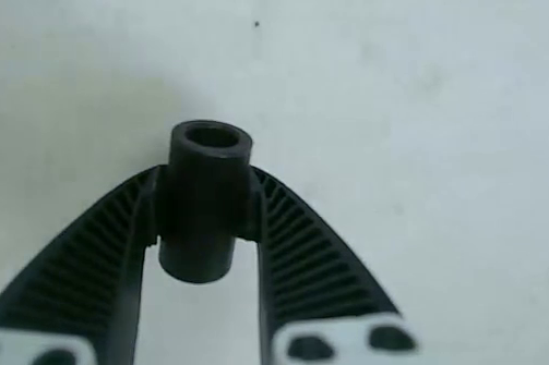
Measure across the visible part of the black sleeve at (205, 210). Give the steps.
Physical size ≈ 4.1 cm
Opposite edges: (193, 282), (222, 122)
Size in the image = √((222 - 193)² + (282 - 122)²) = 163 px
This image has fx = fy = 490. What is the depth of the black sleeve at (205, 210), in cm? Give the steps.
Depth = focal length × physical size / size in the image = 490 × 4.1 / 163 = 12.3 cm
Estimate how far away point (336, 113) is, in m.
0.131
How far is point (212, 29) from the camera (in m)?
0.123
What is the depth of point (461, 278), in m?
0.148
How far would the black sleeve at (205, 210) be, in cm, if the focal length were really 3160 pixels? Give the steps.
Depth = focal length × physical size / size in the image = 3160 × 4.1 / 163 = 79.5 cm
